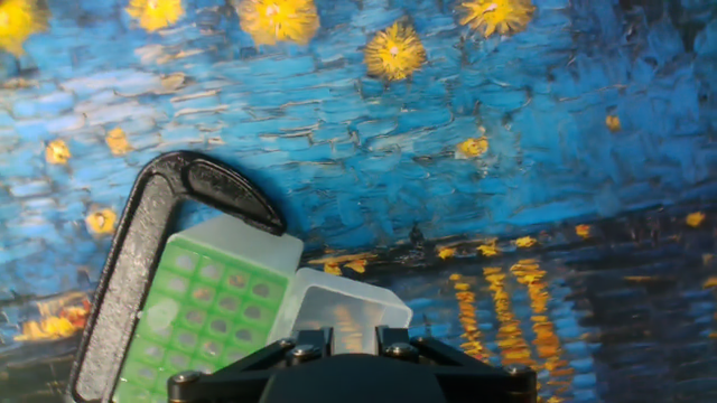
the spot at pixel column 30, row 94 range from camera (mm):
445
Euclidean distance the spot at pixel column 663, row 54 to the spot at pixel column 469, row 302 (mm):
279
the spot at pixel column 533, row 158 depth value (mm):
457
